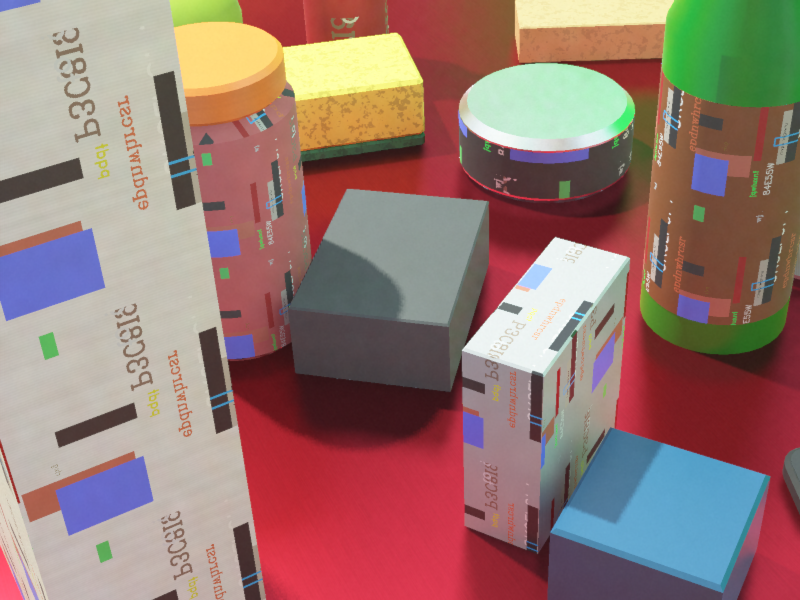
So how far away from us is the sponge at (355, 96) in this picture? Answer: ~0.623 m
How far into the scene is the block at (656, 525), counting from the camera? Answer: ~0.385 m
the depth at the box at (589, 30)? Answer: ~0.705 m
